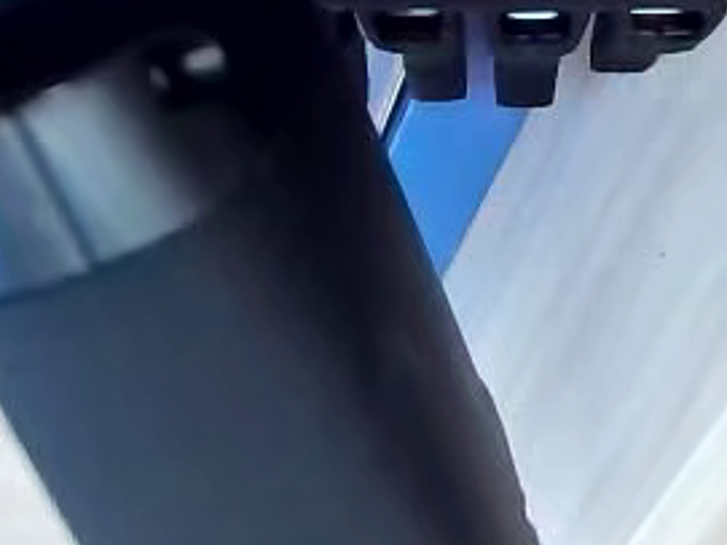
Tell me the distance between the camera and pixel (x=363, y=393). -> 6.7 centimeters.
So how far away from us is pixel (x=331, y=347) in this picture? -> 6.5 centimeters.
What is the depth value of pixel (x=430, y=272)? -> 7.5 centimeters.
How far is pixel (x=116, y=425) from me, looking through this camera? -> 6.4 centimeters.
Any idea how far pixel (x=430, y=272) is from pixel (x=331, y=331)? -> 1.4 centimeters.
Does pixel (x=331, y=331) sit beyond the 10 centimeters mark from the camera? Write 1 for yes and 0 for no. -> 0
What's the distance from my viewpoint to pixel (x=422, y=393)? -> 7.1 centimeters.
